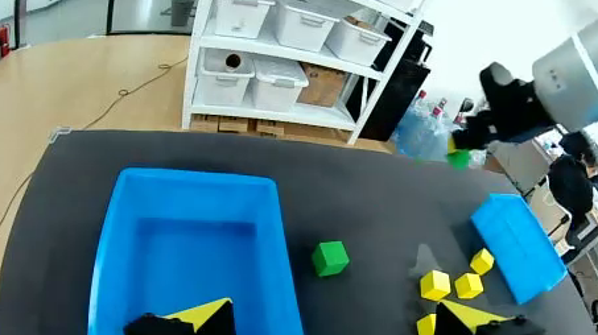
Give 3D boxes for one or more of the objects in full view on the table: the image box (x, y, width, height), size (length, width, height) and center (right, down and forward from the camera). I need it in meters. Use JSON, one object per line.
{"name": "green cube", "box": [312, 241, 38, 36], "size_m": [0.038, 0.030, 0.029], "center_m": [0.033, 0.110, 0.311]}
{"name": "yellow cube", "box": [420, 270, 31, 31], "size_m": [0.038, 0.029, 0.031], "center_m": [0.180, 0.161, 0.318]}

